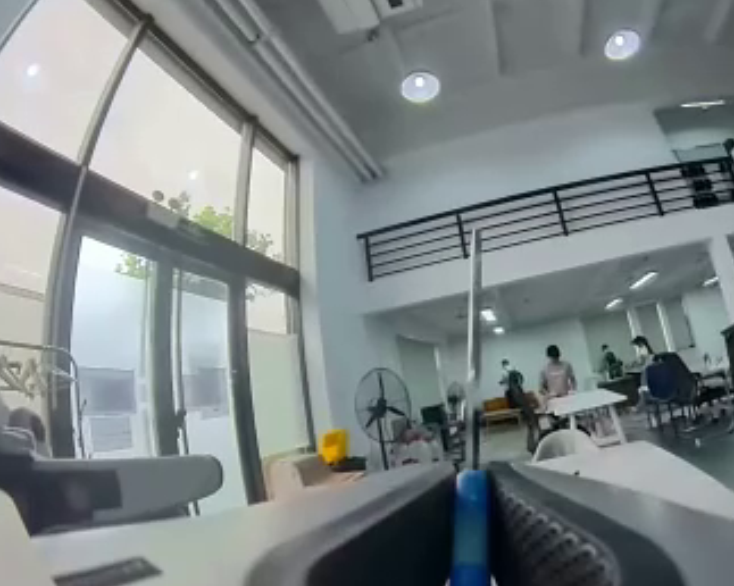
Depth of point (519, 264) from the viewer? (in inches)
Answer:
Roughly 161.3 in.
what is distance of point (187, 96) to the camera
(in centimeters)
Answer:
Roughly 319.9 cm from the viewpoint.
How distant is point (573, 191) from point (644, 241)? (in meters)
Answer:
Somewhere around 1.228 m.
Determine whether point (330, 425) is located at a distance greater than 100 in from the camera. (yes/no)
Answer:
yes
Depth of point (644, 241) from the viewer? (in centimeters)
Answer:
That's 332.8 cm.
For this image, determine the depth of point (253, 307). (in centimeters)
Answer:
363.2 cm, roughly.
